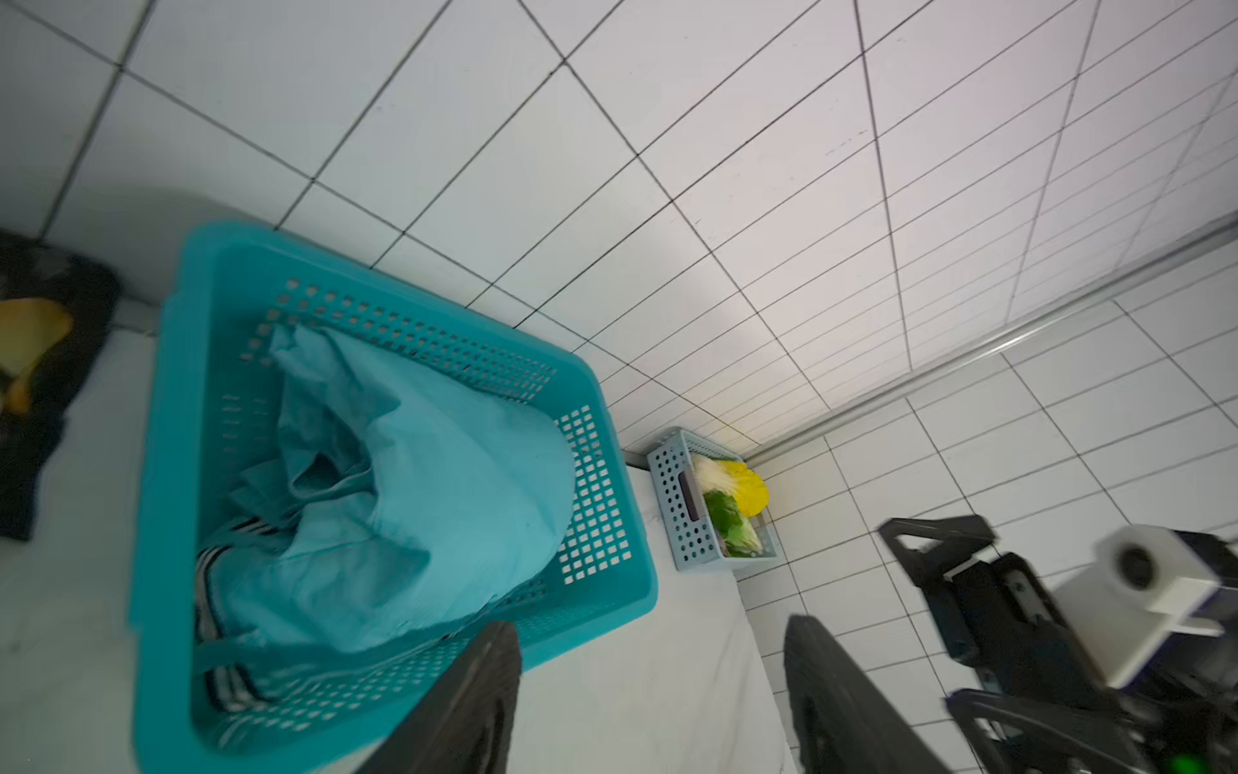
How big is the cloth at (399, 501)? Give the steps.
True span: about 17.6 cm
Opposite edges: (358, 651), (436, 372)
Span in the image = sqrt((436 - 358)^2 + (651 - 372)^2) = 290 px
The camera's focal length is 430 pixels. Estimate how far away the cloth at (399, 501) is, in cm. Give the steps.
Depth = focal length * true span / span in the image = 430 * 17.6 / 290 = 26.1 cm
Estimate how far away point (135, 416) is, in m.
0.26
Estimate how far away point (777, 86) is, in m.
0.30
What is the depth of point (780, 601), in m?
0.85
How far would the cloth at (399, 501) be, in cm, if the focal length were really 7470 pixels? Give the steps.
Depth = focal length * true span / span in the image = 7470 * 17.6 / 290 = 453.4 cm
